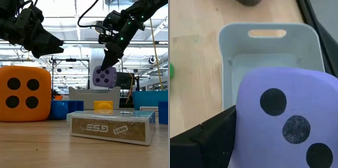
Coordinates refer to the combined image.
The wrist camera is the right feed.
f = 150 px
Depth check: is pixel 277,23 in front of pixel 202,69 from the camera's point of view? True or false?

True

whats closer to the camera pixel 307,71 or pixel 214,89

pixel 307,71

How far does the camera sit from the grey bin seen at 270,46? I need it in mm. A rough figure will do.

264

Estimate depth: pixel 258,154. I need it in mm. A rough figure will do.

95

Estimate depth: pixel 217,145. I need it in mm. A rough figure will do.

76

